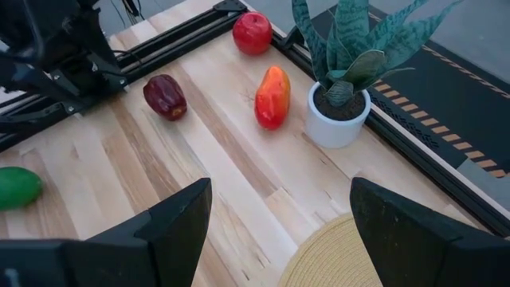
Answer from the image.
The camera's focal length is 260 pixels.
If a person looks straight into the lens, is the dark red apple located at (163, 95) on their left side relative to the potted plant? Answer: no
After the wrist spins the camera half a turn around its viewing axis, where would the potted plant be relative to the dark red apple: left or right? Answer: left
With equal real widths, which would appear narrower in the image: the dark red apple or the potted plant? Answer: the dark red apple
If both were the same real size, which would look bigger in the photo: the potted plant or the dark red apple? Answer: the potted plant
